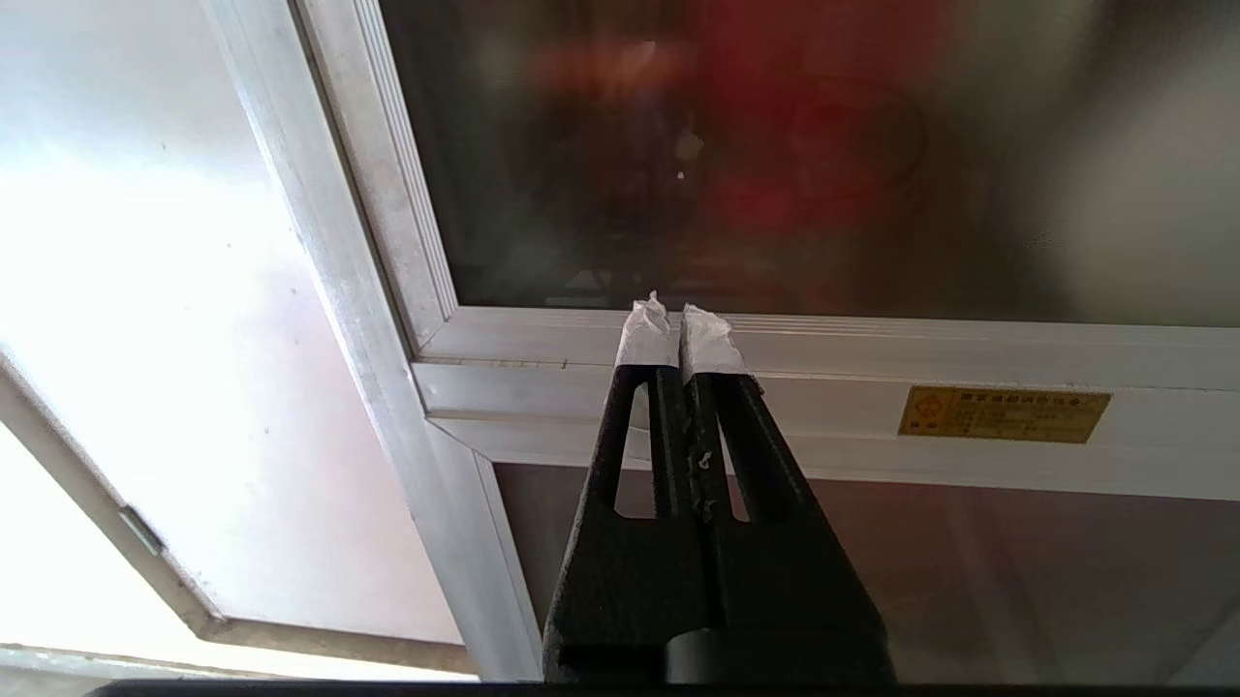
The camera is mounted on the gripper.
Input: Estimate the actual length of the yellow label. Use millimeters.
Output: 94 mm
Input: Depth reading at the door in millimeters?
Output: 275 mm
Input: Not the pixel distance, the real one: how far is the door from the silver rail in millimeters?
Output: 109 mm
